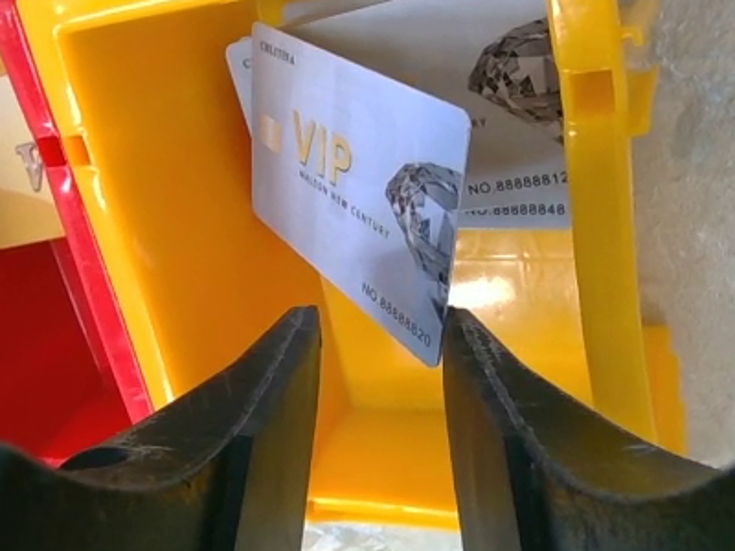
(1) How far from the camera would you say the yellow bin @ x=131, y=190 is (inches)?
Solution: approx. 6.5 inches
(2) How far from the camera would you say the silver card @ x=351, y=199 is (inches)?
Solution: approx. 6.2 inches
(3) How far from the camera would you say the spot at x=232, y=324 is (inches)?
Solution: approx. 7.8 inches
